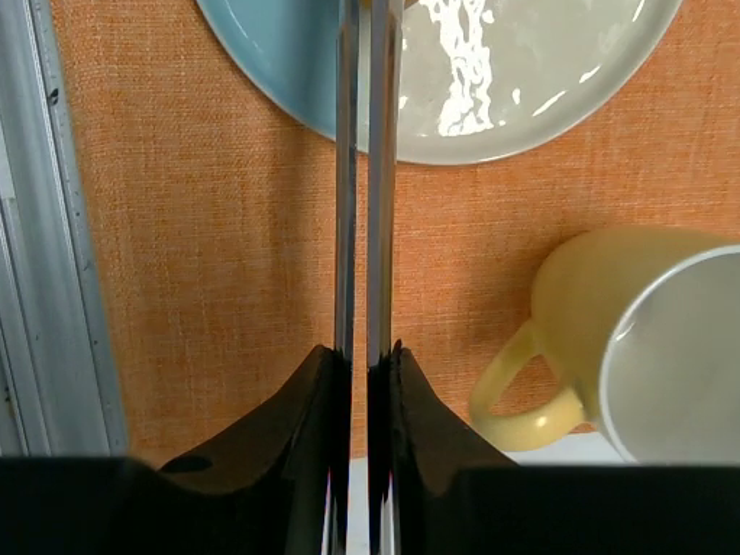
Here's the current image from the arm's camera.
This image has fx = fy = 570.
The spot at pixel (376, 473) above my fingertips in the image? No.
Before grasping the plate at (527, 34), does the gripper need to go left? no
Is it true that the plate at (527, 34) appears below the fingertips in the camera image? No.
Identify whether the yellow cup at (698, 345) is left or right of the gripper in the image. Looks like right.
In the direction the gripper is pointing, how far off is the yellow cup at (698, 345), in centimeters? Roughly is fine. Still 5 centimeters.
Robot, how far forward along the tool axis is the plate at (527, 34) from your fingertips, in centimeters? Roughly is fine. The plate at (527, 34): 15 centimeters.
